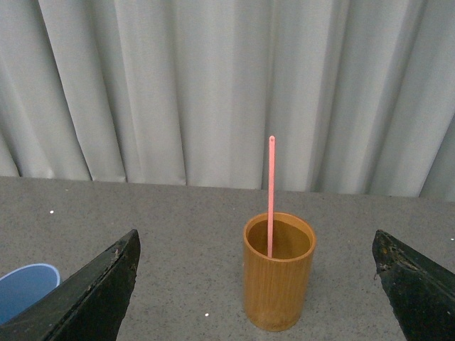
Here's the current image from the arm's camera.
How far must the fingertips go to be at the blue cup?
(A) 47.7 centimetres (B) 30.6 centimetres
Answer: (B)
